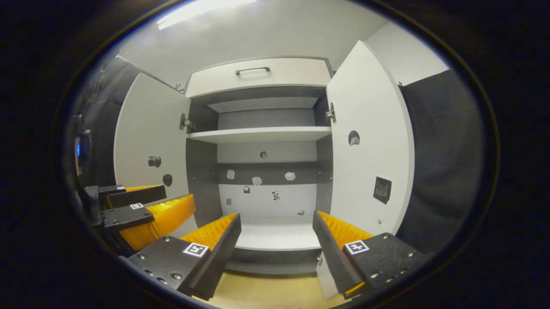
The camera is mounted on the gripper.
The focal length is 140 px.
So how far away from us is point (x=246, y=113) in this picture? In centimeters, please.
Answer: 63.1 cm.
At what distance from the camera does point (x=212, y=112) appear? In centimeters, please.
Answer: 56.3 cm.
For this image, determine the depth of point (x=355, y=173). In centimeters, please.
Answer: 27.5 cm.
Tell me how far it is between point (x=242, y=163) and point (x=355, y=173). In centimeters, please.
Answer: 49.8 cm.
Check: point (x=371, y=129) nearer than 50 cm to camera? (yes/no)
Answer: Yes.
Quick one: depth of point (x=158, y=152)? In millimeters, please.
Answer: 287 mm.
